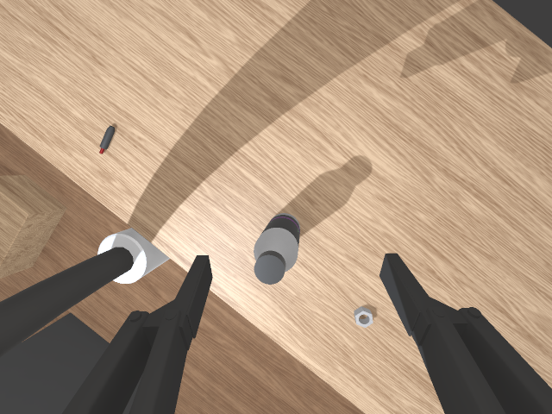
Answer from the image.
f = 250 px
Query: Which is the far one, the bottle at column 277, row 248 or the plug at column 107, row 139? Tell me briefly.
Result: The plug is further away.
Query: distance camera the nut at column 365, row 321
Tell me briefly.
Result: About 15.9 in from the camera.
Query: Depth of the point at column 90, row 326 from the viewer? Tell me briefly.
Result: About 60.2 in.
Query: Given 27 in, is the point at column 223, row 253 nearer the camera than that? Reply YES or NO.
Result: YES
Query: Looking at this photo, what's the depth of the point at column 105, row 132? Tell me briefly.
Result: That's 15.9 in.
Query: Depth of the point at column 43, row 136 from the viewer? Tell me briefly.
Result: Roughly 16.9 in.
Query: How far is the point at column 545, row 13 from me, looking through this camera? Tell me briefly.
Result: Roughly 15.4 in.
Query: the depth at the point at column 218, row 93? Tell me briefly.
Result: Around 15.1 in.
